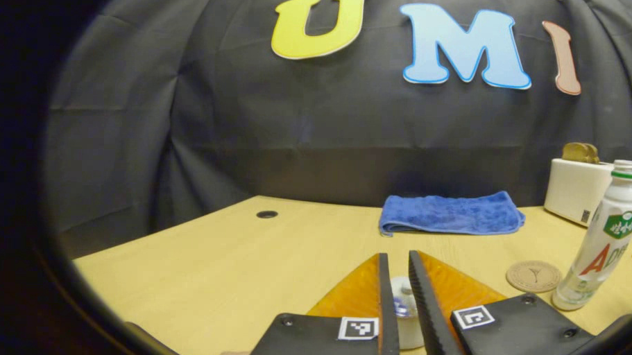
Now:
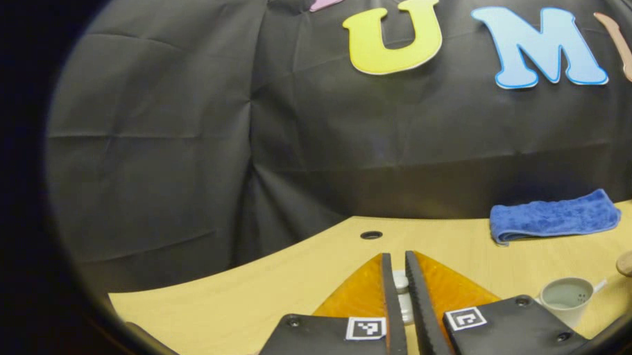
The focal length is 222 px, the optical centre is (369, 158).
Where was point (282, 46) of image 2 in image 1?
[218, 23]
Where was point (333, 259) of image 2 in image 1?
[224, 234]
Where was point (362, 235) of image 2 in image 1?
[258, 214]
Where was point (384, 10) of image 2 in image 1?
out of view
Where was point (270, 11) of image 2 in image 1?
out of view
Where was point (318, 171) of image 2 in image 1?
[226, 150]
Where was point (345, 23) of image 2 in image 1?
[279, 7]
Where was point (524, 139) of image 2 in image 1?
[424, 133]
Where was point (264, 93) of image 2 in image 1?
[190, 69]
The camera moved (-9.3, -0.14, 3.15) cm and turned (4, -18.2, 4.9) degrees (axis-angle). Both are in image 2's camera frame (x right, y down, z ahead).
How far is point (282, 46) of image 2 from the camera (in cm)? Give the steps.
Same point in image 1: (218, 23)
Lens distortion: too large to triangulate
Estimated depth ~ 81.4 cm
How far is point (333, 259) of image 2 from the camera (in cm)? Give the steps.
Same point in image 1: (224, 234)
Lens distortion: too large to triangulate
Estimated depth ~ 43.2 cm
